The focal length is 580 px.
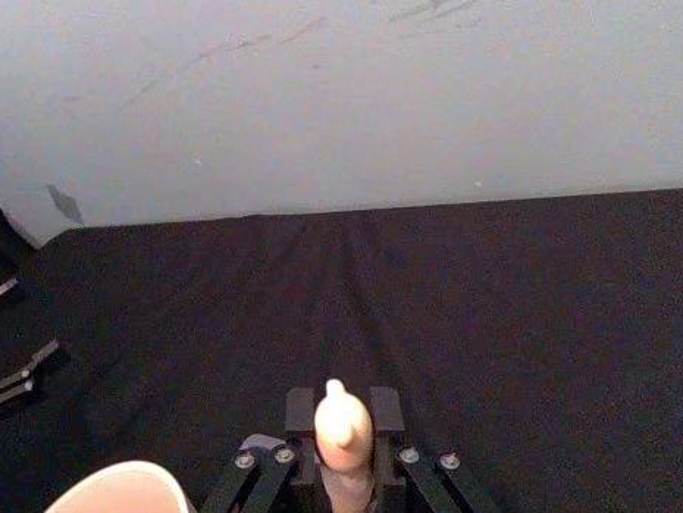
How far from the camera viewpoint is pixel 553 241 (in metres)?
0.39

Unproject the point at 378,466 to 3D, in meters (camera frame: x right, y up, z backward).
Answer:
(0.009, -0.051, -0.144)

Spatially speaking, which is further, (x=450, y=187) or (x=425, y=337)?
(x=450, y=187)

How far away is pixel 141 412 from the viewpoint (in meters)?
0.47

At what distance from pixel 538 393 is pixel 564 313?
0.05 metres

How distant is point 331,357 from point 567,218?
0.19 metres

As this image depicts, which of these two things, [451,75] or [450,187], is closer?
[451,75]

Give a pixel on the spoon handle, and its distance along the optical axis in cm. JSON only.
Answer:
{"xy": [344, 447], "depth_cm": 14.6}

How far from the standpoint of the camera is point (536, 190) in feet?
1.42

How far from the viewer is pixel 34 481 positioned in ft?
1.54

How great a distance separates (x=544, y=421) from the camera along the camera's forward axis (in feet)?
1.00

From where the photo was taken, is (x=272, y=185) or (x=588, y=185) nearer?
(x=588, y=185)

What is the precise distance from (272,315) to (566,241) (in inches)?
9.11

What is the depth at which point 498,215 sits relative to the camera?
432 mm

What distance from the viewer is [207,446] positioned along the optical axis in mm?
405

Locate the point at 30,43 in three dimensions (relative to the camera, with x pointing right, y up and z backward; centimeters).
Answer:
(-31.7, 21.7, -56.1)

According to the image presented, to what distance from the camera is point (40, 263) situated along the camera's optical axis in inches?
32.44

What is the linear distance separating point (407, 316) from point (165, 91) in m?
0.32
